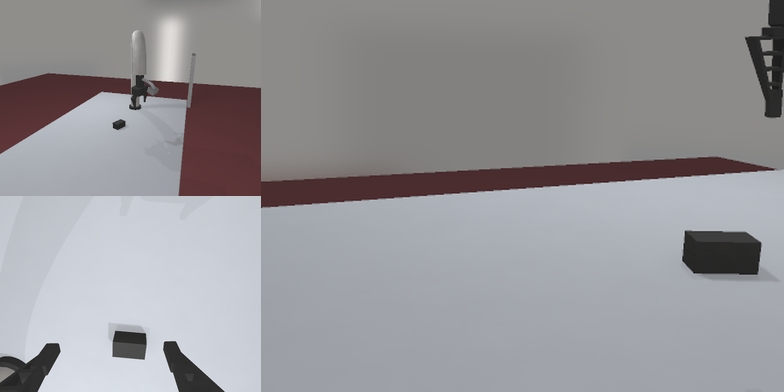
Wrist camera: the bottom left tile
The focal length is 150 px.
| direct distance the block at (129, 345)–the surface at (85, 275) | 0.157 m |
| estimated depth of the block at (129, 345) | 0.291 m |
| range to the surface at (128, 372) | 0.372 m |
| range to the surface at (32, 345) | 0.353 m |
| Euclidean distance the surface at (1, 275) to the surface at (239, 359) | 0.525 m |
| the surface at (239, 359) vs the surface at (1, 275) nearer camera | The surface at (1, 275) |
